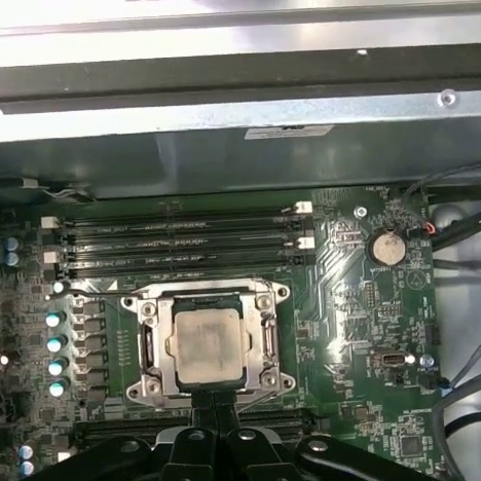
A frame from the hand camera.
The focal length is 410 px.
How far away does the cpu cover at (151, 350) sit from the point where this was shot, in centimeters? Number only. 24.3
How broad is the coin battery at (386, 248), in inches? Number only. 0.9
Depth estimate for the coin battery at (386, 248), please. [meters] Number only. 0.245
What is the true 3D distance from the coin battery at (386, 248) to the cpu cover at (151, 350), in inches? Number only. 6.1
